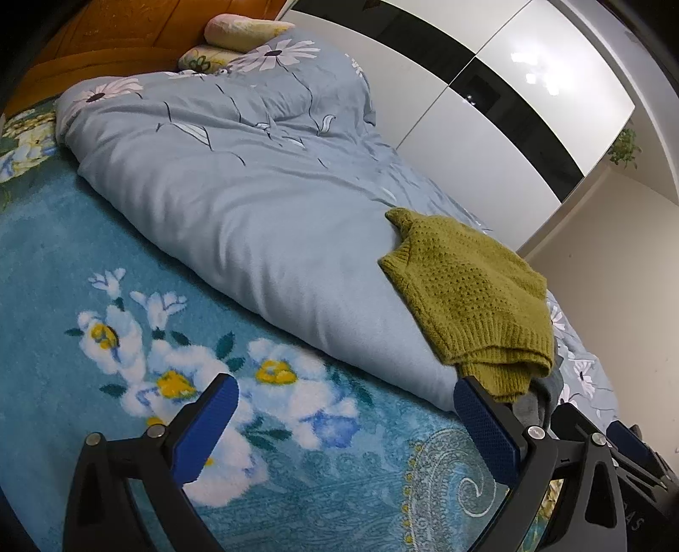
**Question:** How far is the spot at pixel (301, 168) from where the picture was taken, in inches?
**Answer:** It's roughly 13.0 inches from the lens.

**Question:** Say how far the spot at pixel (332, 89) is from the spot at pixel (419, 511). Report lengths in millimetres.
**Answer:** Close to 861 millimetres.

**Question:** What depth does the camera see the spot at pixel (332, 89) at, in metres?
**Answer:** About 0.560 metres.

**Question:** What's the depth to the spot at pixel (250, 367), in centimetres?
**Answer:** 17.2 centimetres.

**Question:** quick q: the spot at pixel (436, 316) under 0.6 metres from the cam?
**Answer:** Yes

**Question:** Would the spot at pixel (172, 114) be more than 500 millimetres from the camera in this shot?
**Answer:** No

